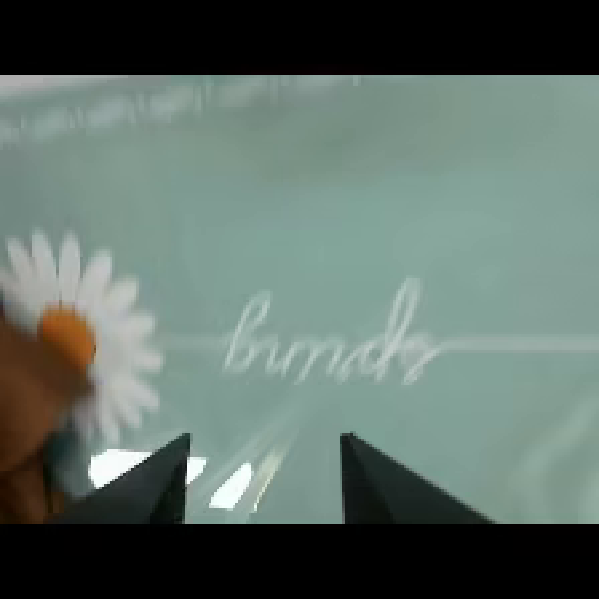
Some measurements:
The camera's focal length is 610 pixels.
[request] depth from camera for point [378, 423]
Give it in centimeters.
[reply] 28.0
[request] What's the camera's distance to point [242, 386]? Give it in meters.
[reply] 0.304
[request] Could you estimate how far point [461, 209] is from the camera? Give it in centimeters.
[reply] 24.0
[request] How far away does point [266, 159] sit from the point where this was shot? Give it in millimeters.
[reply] 267
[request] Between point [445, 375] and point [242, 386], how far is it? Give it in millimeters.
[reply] 99
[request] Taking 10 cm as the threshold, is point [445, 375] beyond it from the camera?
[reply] Yes
